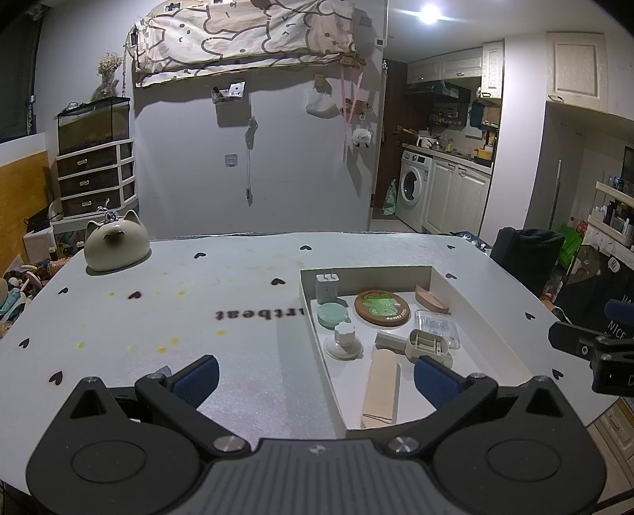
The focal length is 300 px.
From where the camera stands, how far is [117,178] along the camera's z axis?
3.041 feet

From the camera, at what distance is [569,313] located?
126.6 cm

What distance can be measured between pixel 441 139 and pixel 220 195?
9.191ft

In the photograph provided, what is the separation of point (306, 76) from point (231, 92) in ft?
1.05

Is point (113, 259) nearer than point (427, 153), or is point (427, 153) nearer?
point (113, 259)

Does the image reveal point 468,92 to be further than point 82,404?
Yes

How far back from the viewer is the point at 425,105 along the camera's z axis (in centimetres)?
288.3

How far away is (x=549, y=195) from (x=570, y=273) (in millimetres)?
535

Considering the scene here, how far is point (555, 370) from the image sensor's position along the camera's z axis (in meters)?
0.37

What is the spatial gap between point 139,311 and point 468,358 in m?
0.56

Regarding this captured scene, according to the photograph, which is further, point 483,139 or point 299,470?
point 483,139

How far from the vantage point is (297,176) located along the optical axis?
1269 millimetres

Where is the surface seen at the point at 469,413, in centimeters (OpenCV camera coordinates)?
(4.3, 3.4, 6.9)

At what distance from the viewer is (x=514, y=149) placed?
4.797 feet

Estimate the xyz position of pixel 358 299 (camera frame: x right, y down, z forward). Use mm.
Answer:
(74, 17, 517)

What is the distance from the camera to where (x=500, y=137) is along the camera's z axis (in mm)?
1566

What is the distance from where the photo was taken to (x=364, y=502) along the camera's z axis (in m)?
0.04

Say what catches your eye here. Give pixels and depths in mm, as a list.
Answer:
- shallow white box (470, 330): 445 mm
- beige comb-like holder (426, 344): 415 mm
- white charger plug (326, 285): 497 mm
- cat-shaped ceramic jar (116, 246): 556 mm
- white tabletop (178, 309): 478 mm
- white suction cup (343, 341): 401 mm
